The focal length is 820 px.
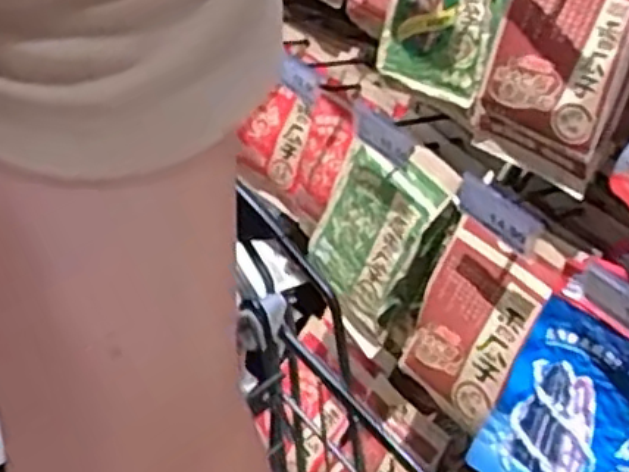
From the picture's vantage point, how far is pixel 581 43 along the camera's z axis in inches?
27.78

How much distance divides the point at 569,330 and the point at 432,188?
0.228 meters

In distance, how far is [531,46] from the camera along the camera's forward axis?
0.722 m

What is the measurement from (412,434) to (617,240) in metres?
0.407

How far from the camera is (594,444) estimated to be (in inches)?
29.95

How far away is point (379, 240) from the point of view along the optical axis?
968 millimetres

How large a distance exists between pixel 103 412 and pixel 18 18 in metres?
0.105

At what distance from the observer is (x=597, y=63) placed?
692 mm

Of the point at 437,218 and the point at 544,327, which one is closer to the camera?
the point at 544,327

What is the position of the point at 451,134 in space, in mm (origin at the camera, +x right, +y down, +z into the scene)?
(164, -121, 969)

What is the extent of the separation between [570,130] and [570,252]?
0.448ft

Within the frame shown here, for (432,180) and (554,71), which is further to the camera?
(432,180)

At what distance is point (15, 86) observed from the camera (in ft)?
0.604

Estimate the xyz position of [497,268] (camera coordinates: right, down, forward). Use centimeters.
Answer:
(19.2, 3.4, 85.6)

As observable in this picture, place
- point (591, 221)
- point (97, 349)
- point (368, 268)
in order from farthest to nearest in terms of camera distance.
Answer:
point (368, 268)
point (591, 221)
point (97, 349)

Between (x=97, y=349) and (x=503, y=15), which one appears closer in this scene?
(x=97, y=349)

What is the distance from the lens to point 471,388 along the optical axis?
0.873 meters

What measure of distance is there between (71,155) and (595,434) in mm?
687

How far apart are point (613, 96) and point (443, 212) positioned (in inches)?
10.11

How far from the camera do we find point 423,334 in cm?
91.9

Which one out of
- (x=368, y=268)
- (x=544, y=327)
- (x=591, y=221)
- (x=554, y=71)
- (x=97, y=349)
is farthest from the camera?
(x=368, y=268)

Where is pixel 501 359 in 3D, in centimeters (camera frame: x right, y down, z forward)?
(19.2, 12.7, 84.0)

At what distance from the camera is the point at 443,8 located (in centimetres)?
84.5
